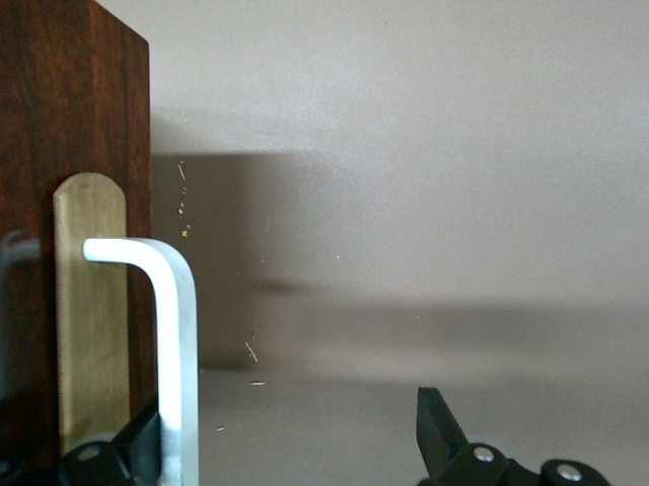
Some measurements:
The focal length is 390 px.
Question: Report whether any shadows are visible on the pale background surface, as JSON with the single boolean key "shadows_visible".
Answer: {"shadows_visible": true}

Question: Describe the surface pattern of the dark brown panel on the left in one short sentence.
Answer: It has a dark reddish-brown wood grain with streaks running up and down.

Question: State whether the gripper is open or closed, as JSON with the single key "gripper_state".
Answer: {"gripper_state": "open"}

Question: Tell me how far into the scene the surface at 299,446 sits, measured from the camera.
Answer: Approx. 29.0 cm

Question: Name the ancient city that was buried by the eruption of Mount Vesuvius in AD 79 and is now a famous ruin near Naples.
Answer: Pompeii

